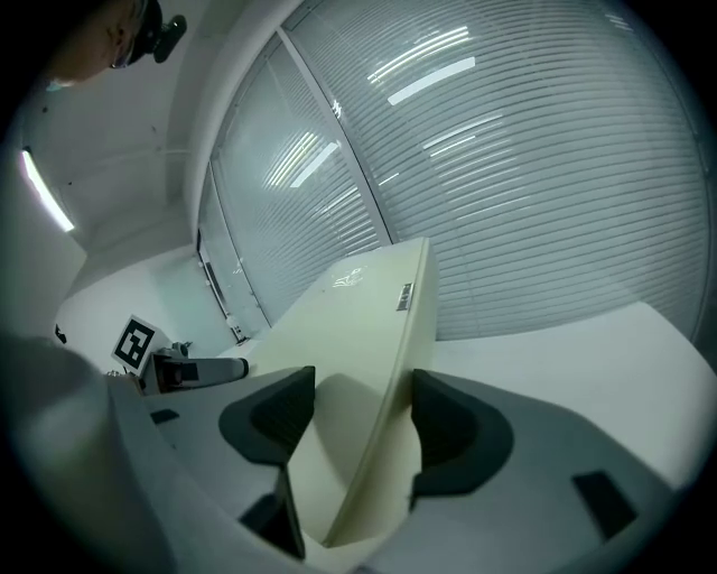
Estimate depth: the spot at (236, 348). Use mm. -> 1455
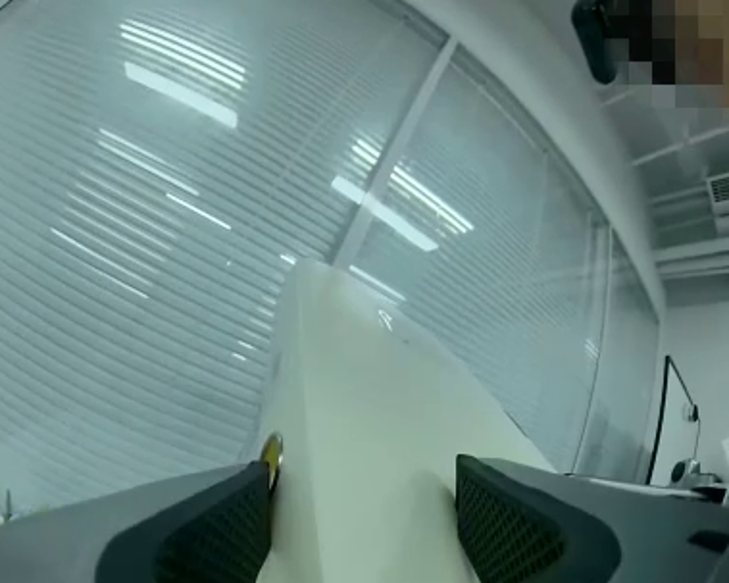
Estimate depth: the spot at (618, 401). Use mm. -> 1080
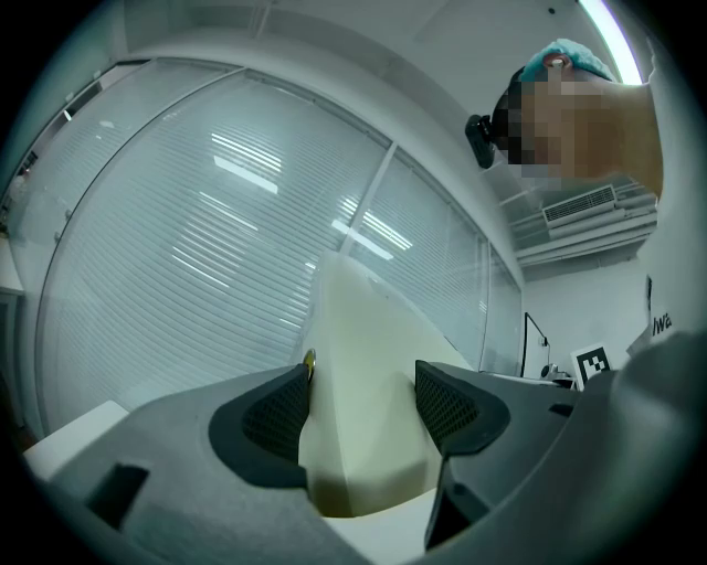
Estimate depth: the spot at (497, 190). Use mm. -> 1650
